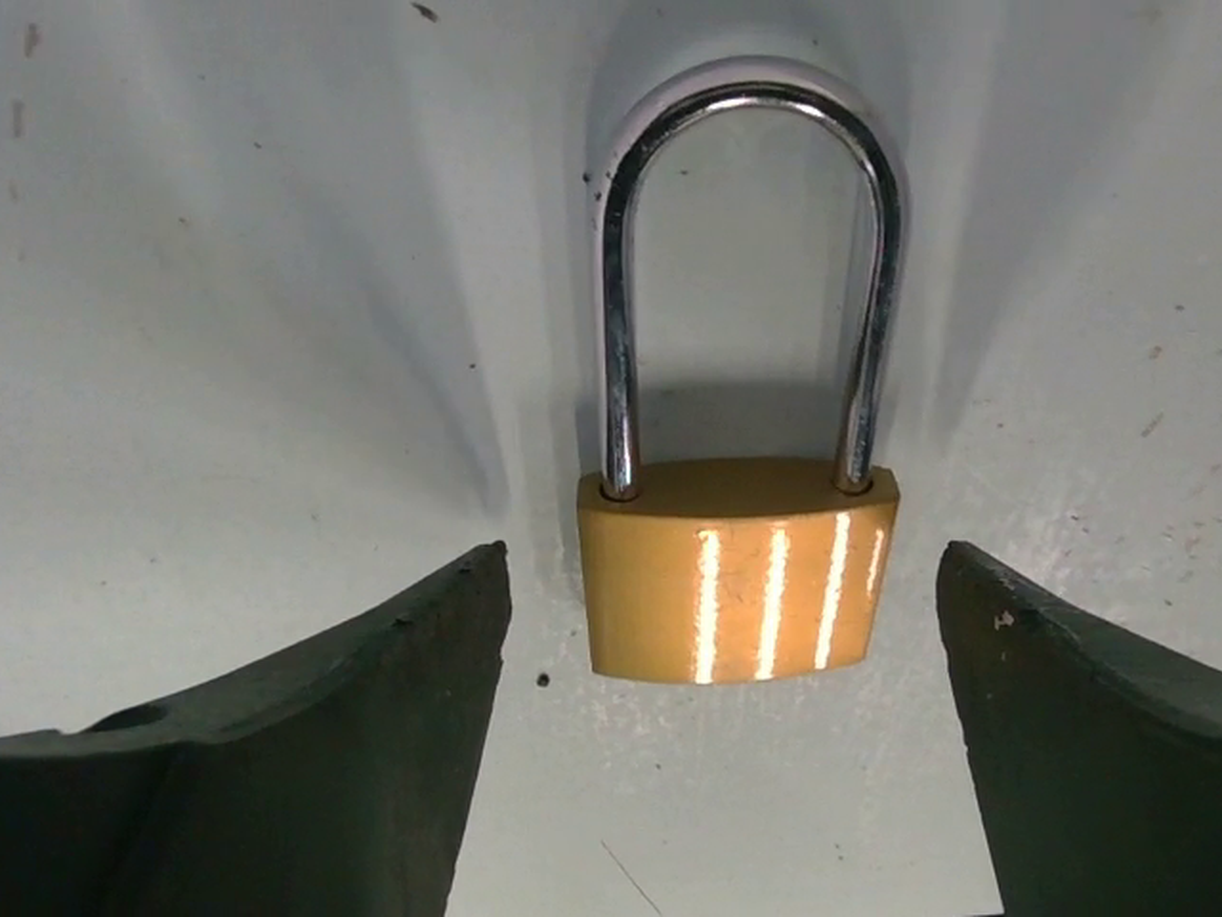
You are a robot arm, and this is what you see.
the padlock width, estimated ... 1.8 inches
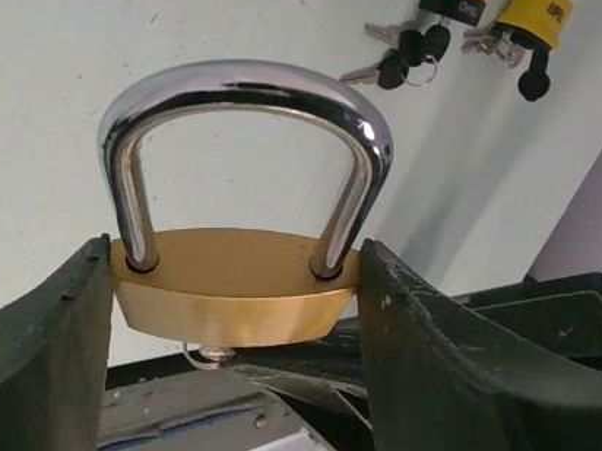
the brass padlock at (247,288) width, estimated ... 1.9 inches
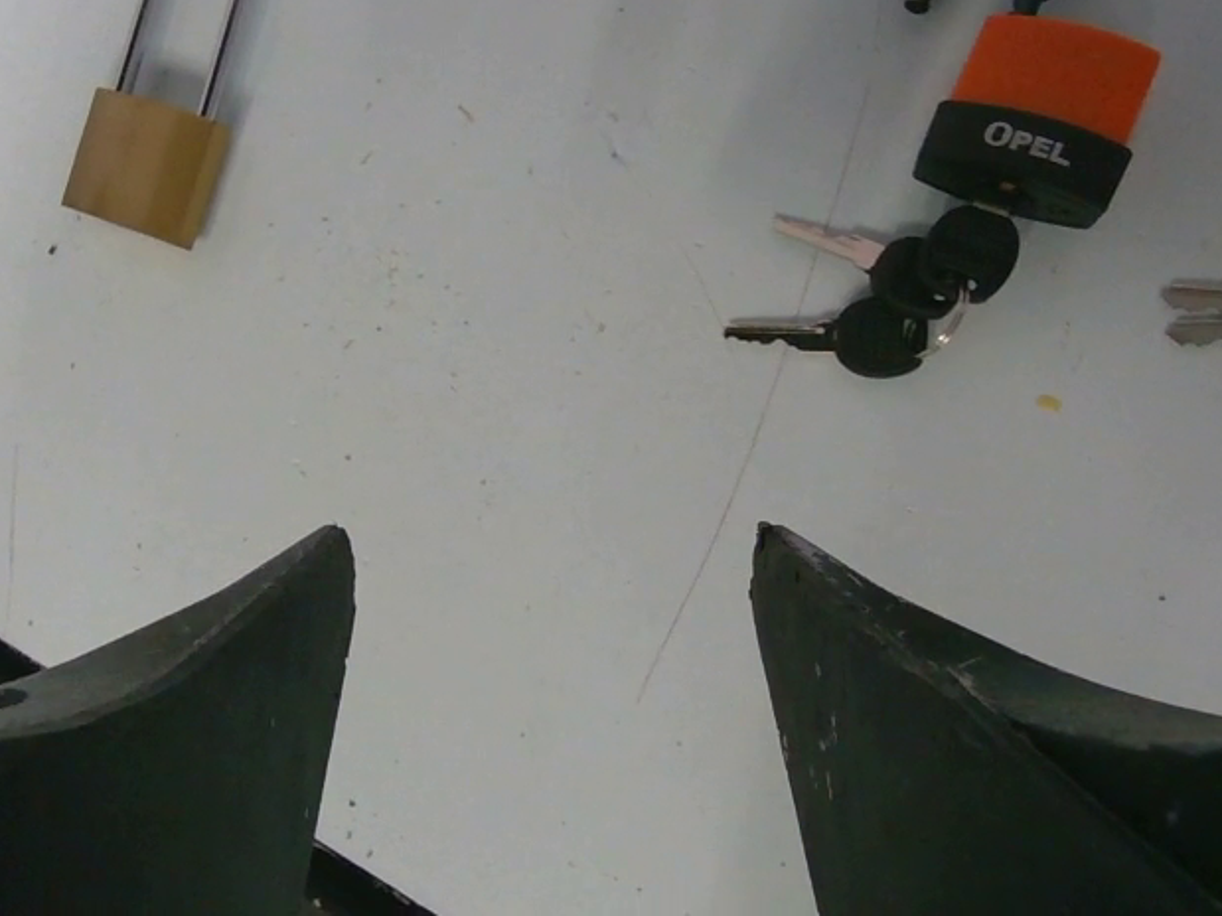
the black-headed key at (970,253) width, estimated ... 0.9 inches
